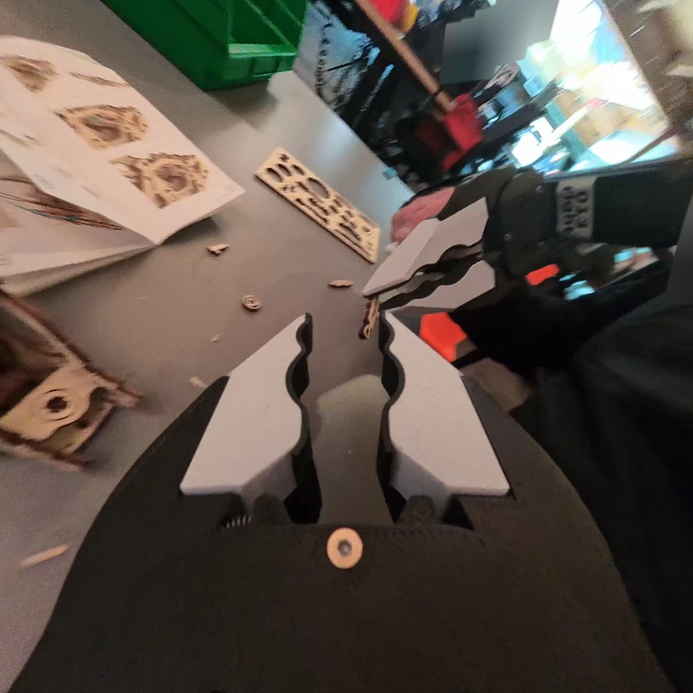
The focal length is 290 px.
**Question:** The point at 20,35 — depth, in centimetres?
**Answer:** 21.4

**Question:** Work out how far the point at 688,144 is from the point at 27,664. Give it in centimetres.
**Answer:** 712.4

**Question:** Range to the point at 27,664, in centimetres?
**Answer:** 4.1

